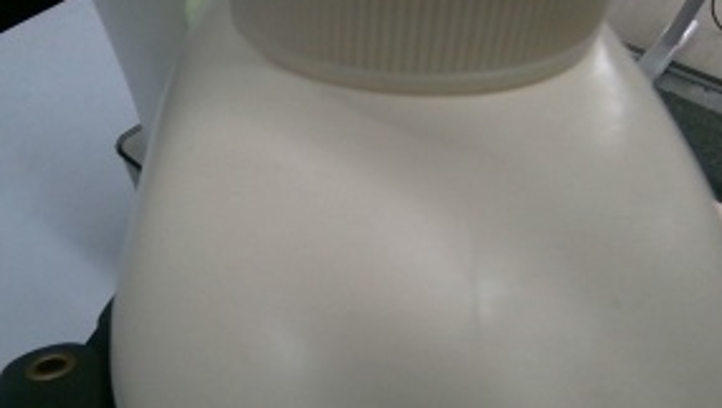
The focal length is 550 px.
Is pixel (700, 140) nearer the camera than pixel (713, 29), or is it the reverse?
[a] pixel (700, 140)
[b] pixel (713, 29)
[a]
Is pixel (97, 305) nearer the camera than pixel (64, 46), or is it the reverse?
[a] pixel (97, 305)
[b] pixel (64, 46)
[a]
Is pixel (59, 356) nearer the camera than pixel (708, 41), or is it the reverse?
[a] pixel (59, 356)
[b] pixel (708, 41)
[a]
